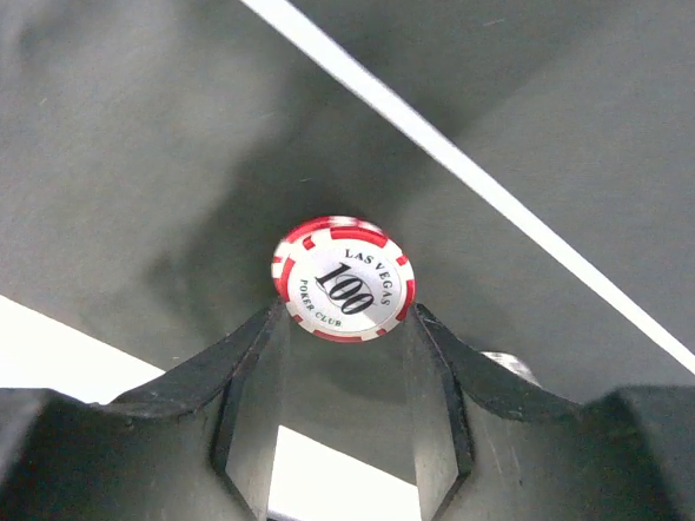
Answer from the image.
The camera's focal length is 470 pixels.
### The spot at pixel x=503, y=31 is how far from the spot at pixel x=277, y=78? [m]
Roughly 0.057 m.

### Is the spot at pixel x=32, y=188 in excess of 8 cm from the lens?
Yes.

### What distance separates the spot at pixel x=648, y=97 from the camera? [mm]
The camera is 119 mm from the spot at pixel x=648, y=97.

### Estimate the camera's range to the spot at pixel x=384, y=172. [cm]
Depth: 13.1 cm.

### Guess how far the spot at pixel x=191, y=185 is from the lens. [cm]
Depth: 13.3 cm.

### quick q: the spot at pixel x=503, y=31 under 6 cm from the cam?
No.

